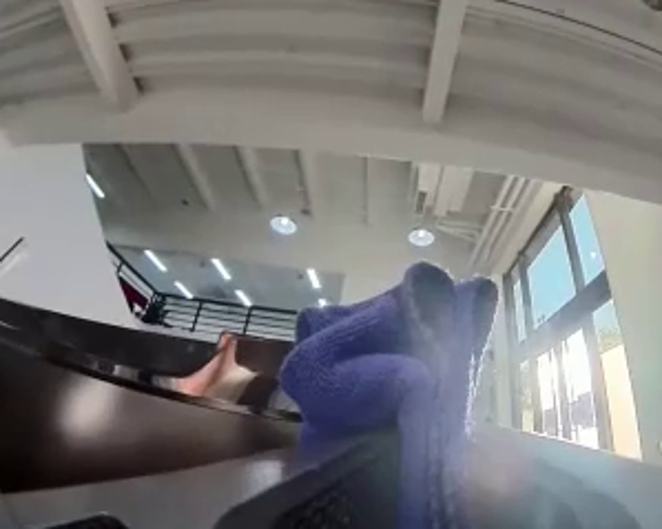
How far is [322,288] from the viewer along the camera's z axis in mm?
6235

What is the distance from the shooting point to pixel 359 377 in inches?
4.01

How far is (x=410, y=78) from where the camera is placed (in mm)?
1627

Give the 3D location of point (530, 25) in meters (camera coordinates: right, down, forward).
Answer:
(0.878, -1.177, 1.195)

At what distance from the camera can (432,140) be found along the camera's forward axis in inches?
64.11

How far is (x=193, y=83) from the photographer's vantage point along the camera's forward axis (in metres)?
1.97

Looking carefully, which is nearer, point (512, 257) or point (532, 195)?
point (532, 195)

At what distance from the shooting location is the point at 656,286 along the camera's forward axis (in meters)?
1.77

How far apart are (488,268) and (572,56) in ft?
17.44

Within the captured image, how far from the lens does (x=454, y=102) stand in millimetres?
1677

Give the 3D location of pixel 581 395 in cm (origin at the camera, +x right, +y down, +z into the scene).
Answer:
(297.8, 169.0, 319.8)

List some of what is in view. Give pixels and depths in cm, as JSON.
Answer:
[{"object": "cloth", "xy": [390, 421], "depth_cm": 9.5}]

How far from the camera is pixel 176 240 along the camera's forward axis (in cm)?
622.6

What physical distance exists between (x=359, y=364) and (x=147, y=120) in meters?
2.37

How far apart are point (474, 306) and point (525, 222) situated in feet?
18.49

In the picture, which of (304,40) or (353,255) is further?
(353,255)

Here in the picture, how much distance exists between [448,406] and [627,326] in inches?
127.09

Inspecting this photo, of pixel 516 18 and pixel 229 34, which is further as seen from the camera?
pixel 229 34
